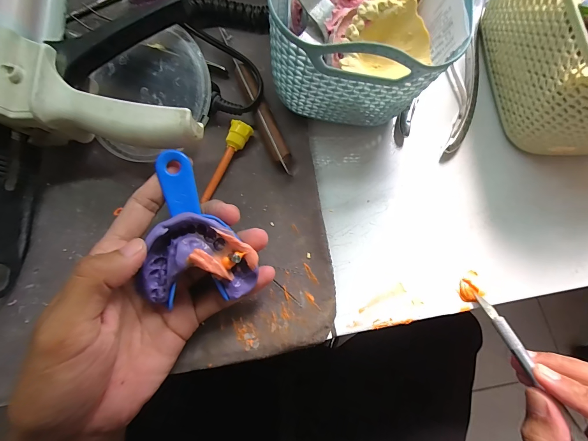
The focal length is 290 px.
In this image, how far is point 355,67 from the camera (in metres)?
0.195

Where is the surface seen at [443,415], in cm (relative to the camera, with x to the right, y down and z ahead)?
(20.9, 27.4, 40.8)

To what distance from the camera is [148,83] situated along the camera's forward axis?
8.60 inches

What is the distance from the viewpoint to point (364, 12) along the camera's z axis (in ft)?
0.607

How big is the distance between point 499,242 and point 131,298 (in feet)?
0.833

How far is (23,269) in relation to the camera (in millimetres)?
207

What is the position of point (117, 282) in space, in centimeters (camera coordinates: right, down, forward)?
(-8.9, 3.1, 14.6)

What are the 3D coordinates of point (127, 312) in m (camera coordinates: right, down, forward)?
(-0.096, 0.053, 0.168)

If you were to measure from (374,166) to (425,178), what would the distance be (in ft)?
0.136

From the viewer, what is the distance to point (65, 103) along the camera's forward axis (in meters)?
0.183

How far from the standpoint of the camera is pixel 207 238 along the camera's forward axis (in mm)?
175

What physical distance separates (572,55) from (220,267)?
0.771 feet

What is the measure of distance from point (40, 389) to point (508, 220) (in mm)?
296

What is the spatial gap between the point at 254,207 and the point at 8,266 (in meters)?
0.170

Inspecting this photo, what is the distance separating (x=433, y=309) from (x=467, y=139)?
13.8 centimetres

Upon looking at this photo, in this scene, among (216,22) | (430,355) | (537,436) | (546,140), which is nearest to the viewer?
(537,436)

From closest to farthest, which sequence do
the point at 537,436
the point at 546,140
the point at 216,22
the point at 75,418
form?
the point at 75,418 < the point at 537,436 < the point at 546,140 < the point at 216,22

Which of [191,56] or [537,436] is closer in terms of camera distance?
[537,436]

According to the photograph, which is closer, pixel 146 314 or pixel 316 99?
pixel 146 314

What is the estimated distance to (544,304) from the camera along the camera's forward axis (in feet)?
3.233

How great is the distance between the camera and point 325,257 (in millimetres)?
207

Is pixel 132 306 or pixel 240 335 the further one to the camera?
pixel 240 335

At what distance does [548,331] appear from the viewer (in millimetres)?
946
